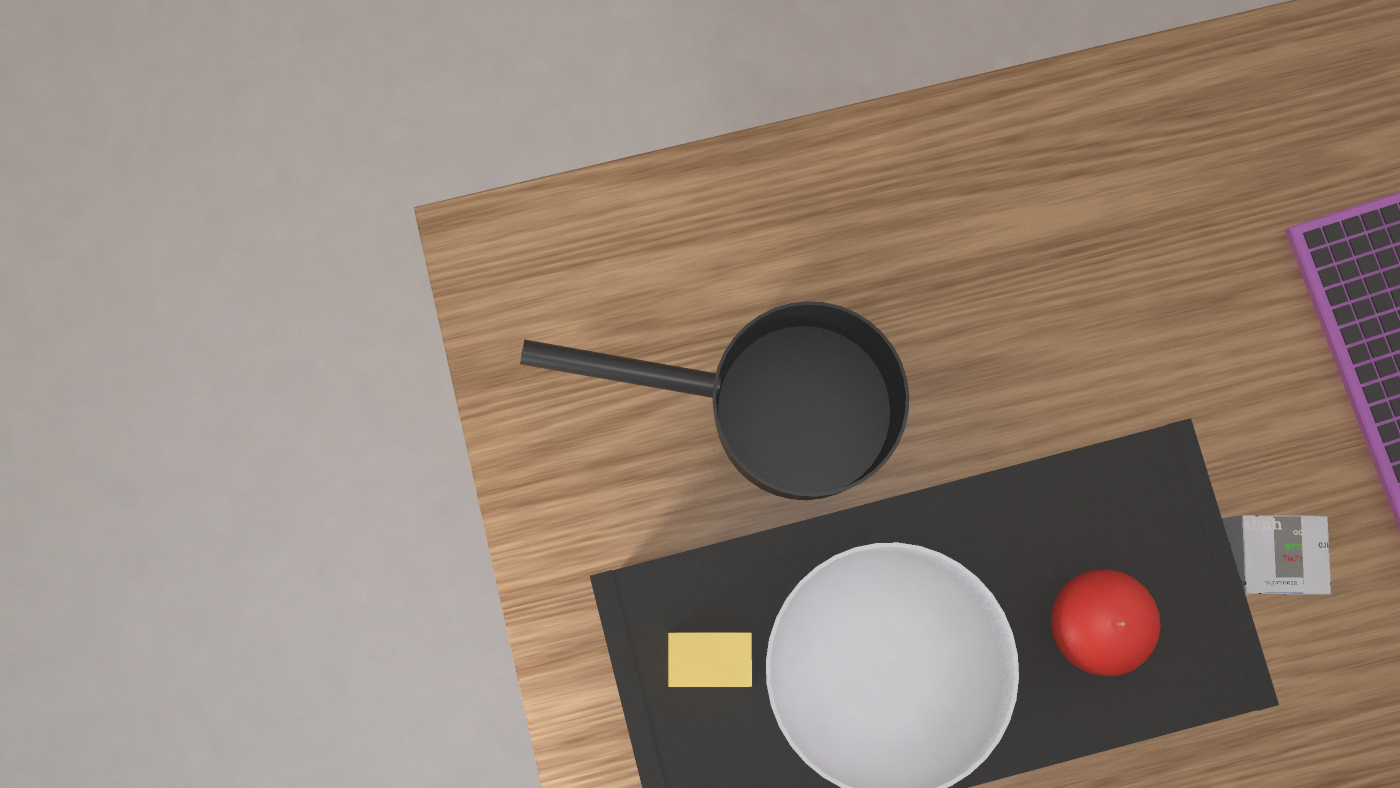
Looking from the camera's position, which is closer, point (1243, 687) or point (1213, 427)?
point (1243, 687)

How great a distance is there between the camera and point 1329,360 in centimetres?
136.5

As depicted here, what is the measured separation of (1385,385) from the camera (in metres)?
1.345

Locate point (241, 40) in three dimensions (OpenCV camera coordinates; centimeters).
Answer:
(-64.4, -49.7, 206.5)

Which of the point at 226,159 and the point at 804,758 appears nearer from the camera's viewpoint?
the point at 804,758

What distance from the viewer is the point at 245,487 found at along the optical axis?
6.502ft

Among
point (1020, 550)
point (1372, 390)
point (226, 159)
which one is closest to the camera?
point (1020, 550)

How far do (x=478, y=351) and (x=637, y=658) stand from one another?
0.400m

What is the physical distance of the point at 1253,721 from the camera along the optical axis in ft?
4.338

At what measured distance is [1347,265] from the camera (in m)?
1.360

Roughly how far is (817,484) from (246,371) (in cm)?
98.3

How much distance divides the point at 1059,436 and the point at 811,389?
0.233 meters

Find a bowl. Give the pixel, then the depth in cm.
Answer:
(892, 669), 108.5 cm

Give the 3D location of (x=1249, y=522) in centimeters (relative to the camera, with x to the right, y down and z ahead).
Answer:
(43.2, 10.1, 115.5)

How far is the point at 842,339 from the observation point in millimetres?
1367

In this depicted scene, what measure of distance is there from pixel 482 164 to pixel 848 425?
0.883 metres

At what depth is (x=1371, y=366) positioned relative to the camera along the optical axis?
134.7 cm

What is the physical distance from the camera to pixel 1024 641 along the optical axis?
1.091 m
